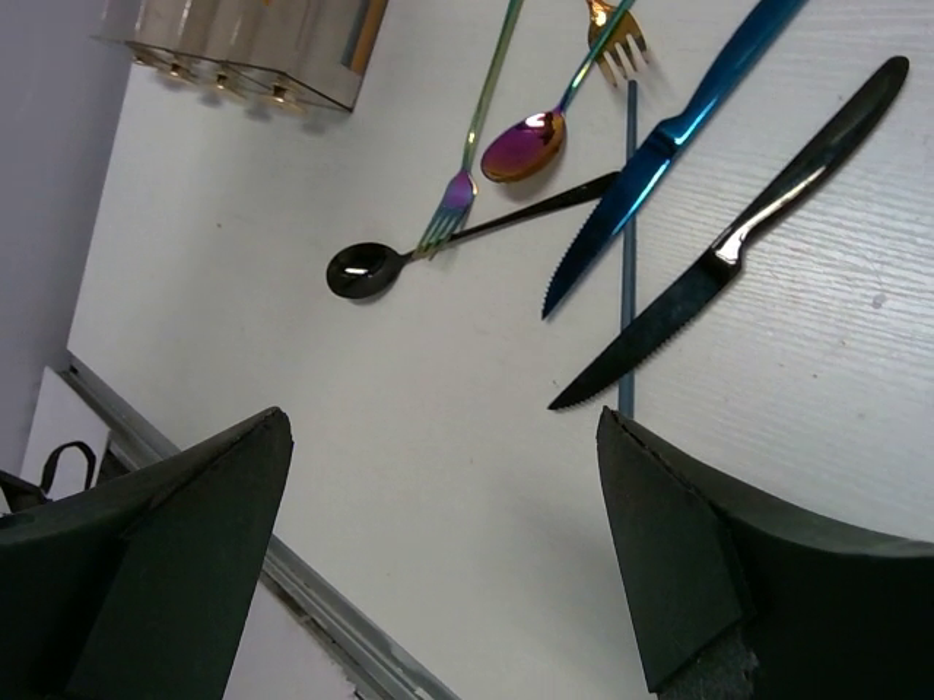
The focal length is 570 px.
Prompt: Give me the fingertip distance to the black knife at (854, 123). I need it in millimetres. Number only.
Response: 228

Prompt: Should the TCP slide left or right to align with the black spoon?
Response: left

Prompt: Relative to where the hand is now, is the blue knife at (745, 57) left or right?
Response: right

Prompt: How far forward, along the gripper's axis, is the blue knife at (745, 57) from the tips of the jaws? I need it in millimetres. Number only.
Response: 200

Prompt: Approach-axis distance from fingertips to the black spoon, please. I need it in millimetres. Number only.
Response: 206

